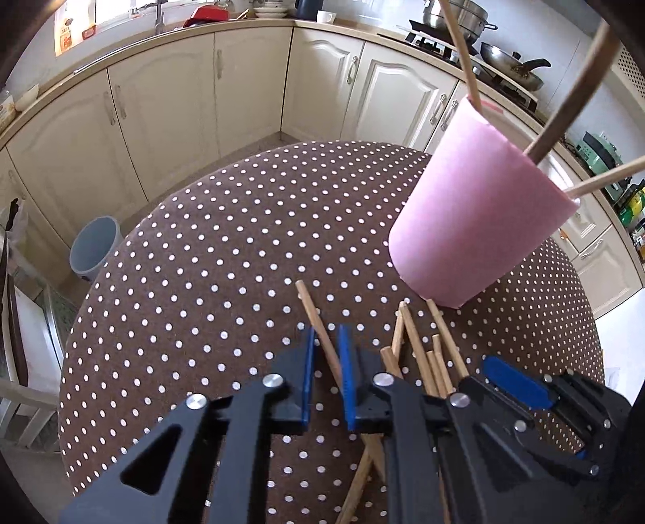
The stick at x=318, y=327 appears at a camera distance of 4.9 in.
A string stretched from the pink cup at x=479, y=217 to point x=433, y=281 would measure 2.0 in.
The distance from the camera to the pink cup at x=479, y=217 is 3.8 in.
Going straight from point x=284, y=230 to the stick at x=318, y=327 covers 2.6 in.
Point x=444, y=255 lies at roughly 4.8 in from the camera.
The range from the camera to point x=225, y=148 is 42.4 in.
